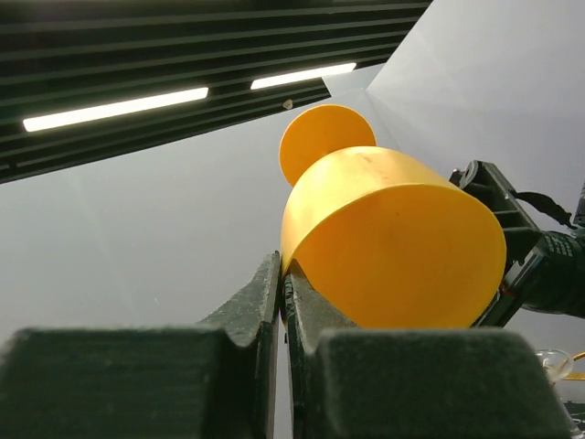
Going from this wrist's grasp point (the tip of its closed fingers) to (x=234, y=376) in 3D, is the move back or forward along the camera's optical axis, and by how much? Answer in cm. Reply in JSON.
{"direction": "back", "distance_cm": 10.2}

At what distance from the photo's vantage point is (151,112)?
10.163ft

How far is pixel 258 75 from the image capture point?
10.946ft

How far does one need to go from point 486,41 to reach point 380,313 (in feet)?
2.553

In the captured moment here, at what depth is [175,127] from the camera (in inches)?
127.15

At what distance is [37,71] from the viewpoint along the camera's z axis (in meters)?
2.446

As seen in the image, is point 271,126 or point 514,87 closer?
point 514,87

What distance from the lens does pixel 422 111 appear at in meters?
0.918

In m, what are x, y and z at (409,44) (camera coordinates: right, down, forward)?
(0.302, -0.435, 0.870)

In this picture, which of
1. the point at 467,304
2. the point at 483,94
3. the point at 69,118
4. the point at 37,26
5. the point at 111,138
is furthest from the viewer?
the point at 111,138

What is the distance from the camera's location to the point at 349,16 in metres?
3.358

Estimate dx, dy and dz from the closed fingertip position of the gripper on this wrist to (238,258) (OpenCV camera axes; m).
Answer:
(-0.100, 0.059, 0.618)

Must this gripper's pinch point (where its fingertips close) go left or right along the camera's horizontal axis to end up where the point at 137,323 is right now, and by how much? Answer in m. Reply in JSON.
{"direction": "left", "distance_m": 0.267}

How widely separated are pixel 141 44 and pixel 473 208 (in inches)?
119.58

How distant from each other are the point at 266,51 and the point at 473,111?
2889 millimetres

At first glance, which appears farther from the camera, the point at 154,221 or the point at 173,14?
the point at 173,14

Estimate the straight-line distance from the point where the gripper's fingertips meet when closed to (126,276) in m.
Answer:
0.608

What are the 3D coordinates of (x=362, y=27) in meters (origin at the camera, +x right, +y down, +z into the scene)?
(0.759, -1.923, 3.526)

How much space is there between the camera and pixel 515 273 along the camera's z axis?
0.219 metres

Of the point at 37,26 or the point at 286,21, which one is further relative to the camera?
the point at 286,21

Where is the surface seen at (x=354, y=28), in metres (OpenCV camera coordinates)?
(0.677, -1.911, 3.521)

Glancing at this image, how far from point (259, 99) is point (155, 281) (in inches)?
116.34

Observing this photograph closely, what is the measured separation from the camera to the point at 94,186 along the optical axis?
0.724 meters

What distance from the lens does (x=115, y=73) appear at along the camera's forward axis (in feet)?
9.357

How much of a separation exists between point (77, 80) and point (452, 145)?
2.869m

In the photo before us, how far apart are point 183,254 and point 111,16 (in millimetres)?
2367

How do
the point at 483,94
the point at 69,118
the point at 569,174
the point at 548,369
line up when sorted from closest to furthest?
the point at 548,369, the point at 569,174, the point at 483,94, the point at 69,118
